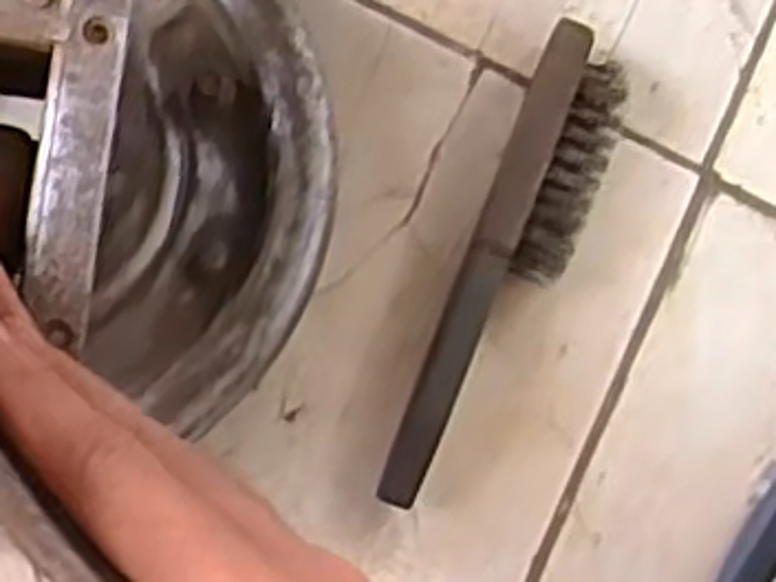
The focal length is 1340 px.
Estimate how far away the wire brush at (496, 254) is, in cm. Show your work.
Edges: (590, 30), (408, 509)
Real size across the line of sight: about 23.9 cm
Size in pixels = sqrt((590 - 408)^2 + (509 - 30)^2) = 512 px
Depth = focal length * real size / size in pixels = 1340 * 23.9 / 512 = 62.6 cm
